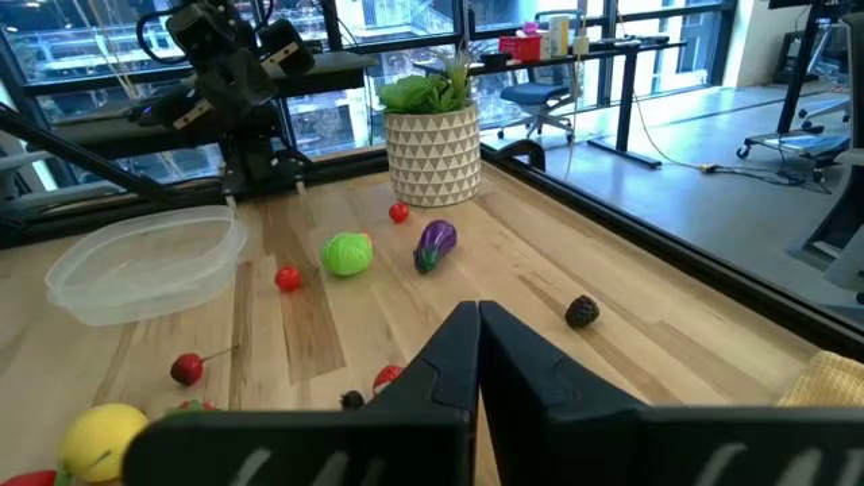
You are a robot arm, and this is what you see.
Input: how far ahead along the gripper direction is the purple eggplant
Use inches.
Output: 13.2 inches ahead.
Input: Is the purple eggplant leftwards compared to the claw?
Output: yes
